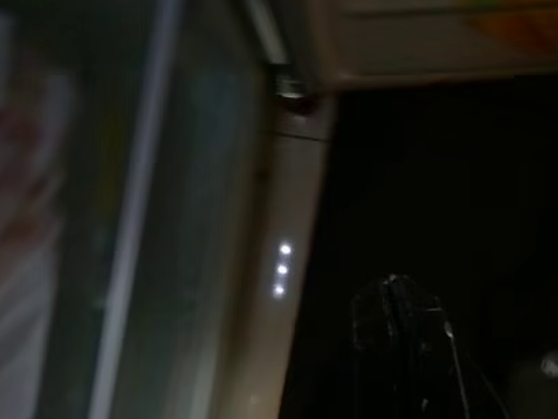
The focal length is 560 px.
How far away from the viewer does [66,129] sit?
1.326ft

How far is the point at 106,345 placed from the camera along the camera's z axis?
1.325 ft

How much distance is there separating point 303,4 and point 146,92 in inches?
5.43

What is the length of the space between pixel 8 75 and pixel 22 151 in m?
0.046

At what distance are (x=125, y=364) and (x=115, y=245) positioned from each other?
0.089 metres

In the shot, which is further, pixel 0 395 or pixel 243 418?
pixel 243 418

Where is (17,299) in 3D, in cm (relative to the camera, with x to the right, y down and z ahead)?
(-16.8, 5.8, 38.1)

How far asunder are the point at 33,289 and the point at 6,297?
1.8 cm

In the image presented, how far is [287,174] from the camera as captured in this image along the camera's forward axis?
78.2 cm

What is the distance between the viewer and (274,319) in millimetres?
774

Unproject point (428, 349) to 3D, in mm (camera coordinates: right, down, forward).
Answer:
(22, 21, 81)

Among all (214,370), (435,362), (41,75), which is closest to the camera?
(435,362)

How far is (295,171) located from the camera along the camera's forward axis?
0.780 m

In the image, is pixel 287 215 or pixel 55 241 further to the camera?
pixel 287 215

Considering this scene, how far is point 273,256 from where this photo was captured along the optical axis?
775mm

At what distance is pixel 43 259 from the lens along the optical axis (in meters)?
0.395

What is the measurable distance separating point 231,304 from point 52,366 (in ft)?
1.096

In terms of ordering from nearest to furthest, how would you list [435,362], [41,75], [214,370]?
[435,362]
[41,75]
[214,370]

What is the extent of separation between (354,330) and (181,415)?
0.605 metres

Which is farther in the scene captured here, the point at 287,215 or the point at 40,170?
the point at 287,215

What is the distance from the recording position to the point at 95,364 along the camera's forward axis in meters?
0.409

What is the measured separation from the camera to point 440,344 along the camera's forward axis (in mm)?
82

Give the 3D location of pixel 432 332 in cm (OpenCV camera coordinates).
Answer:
(2.3, 1.9, 8.3)
